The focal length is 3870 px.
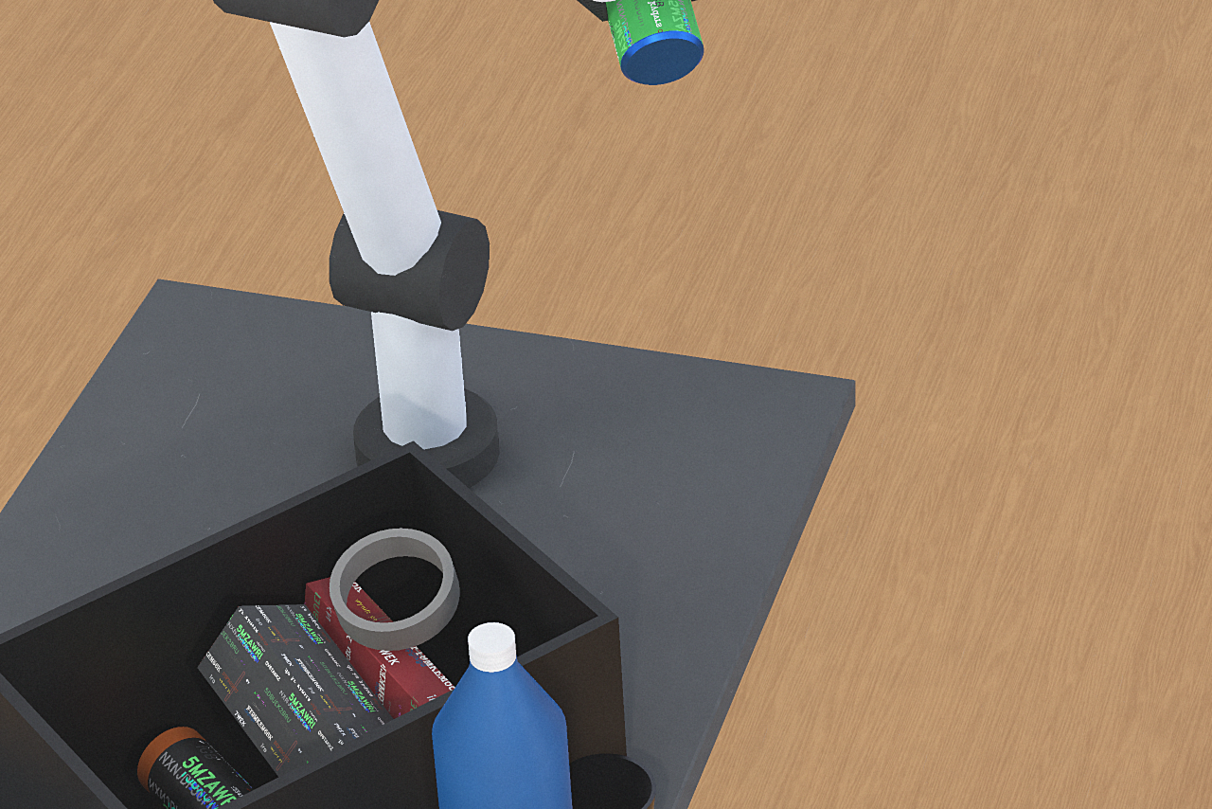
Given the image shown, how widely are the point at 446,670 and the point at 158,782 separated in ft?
0.843

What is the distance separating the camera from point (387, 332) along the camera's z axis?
303.2 cm

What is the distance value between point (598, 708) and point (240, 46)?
2724 millimetres

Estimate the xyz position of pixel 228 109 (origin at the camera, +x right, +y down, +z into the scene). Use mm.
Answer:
(-507, -396, 5201)

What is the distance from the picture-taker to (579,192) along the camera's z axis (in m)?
5.003

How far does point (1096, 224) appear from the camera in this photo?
16.051 ft

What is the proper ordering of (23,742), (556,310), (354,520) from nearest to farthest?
(23,742) < (354,520) < (556,310)

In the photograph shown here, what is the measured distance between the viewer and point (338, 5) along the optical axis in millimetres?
2702

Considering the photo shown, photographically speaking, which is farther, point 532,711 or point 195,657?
point 195,657

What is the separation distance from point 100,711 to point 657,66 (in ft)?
2.799

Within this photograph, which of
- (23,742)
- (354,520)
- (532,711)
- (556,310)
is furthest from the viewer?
(556,310)

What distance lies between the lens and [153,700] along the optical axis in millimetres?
2834

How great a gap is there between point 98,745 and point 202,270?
212.8cm

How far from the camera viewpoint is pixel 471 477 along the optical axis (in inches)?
121.91

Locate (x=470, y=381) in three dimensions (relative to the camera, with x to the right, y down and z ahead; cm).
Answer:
(-11.3, -1.9, 322.0)

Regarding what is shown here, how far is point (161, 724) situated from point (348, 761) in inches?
11.16

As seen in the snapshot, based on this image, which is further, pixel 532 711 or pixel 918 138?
pixel 918 138

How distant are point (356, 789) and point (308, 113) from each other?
52.1 cm

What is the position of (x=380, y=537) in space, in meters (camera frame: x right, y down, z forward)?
(-0.164, 0.097, 2.808)

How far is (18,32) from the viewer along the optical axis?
5384mm

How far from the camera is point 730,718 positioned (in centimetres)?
418.4

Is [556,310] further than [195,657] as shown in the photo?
Yes

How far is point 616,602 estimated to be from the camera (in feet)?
9.794
